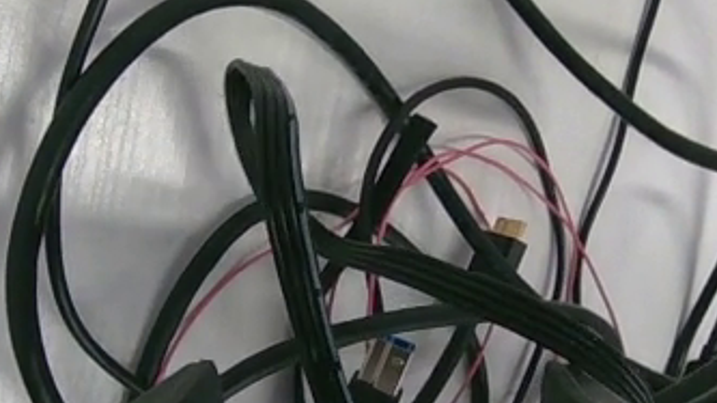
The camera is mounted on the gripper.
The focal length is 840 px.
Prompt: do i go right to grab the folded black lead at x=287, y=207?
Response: Nope

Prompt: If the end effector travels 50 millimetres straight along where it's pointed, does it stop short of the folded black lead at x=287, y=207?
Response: Nope

